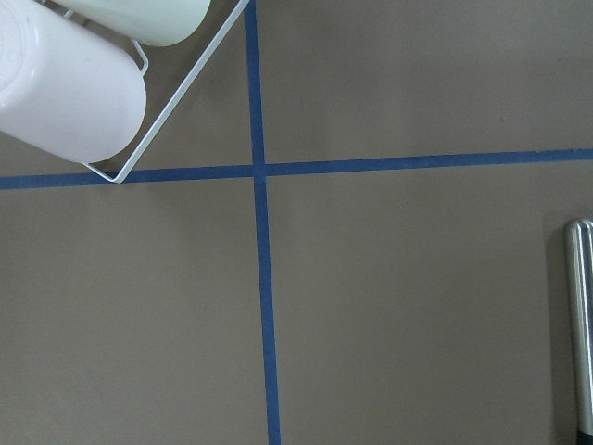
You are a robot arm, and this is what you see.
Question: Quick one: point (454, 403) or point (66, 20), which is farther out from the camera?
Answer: point (454, 403)

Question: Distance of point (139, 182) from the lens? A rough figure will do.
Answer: 34 cm

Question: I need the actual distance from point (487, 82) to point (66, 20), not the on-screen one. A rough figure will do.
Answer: 31 cm

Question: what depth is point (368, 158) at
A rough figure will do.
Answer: 35 cm

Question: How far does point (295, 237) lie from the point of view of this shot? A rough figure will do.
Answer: 35 cm

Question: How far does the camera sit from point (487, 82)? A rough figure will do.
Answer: 36 cm

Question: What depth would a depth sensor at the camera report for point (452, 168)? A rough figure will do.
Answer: 36 cm

